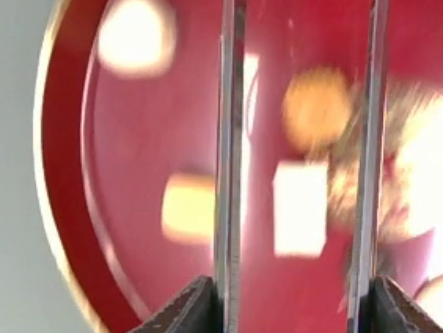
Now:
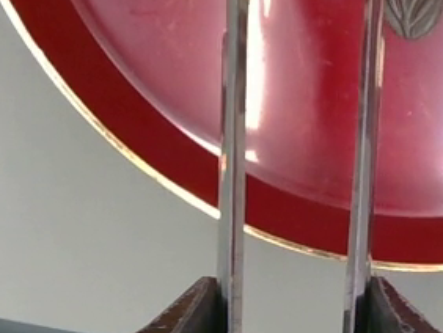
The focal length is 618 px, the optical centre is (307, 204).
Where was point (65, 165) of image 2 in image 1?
out of view
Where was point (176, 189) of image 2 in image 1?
out of view
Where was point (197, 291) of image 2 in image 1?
on the gripper
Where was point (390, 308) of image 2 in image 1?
on the gripper
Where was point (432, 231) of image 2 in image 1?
out of view
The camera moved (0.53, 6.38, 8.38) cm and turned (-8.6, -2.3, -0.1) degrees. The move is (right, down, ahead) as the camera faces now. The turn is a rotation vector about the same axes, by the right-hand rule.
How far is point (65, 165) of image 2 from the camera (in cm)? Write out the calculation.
In image 1: out of view, so can't triangulate
Depth by eye ≈ 25.1 cm
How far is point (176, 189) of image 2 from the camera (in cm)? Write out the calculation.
In image 1: out of view, so can't triangulate
Depth by eye ≈ 22.0 cm
